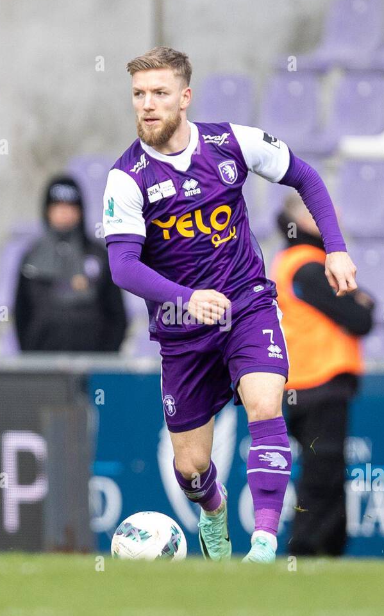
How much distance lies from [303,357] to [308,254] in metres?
0.62

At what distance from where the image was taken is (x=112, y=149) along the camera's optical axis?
53.3 feet

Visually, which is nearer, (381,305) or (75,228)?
(75,228)

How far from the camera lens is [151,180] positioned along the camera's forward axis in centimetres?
569

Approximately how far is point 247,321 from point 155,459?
4.36m

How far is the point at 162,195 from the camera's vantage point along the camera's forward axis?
569cm

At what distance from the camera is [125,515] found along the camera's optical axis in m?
9.99

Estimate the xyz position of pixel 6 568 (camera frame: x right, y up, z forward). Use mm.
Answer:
(-965, -1359, 8342)

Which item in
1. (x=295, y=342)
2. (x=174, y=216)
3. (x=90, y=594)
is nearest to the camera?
(x=174, y=216)

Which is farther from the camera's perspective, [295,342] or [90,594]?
[295,342]

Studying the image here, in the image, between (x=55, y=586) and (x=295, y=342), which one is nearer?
(x=55, y=586)

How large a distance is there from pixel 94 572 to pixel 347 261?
3.07 m

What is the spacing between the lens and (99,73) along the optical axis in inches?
646

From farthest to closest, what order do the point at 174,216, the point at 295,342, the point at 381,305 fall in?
1. the point at 381,305
2. the point at 295,342
3. the point at 174,216

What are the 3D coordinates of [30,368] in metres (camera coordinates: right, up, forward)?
(-1.03, -0.39, 10.19)

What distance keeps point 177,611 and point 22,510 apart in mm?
3101

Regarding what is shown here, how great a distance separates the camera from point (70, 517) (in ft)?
32.6

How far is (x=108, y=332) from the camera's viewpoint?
11.1 meters

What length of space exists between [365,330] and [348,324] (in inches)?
4.3

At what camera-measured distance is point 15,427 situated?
10.2 meters

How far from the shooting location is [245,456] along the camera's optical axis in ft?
32.9

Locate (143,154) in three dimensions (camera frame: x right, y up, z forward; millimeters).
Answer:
(-174, 548, 5737)

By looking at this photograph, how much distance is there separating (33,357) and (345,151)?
537 cm
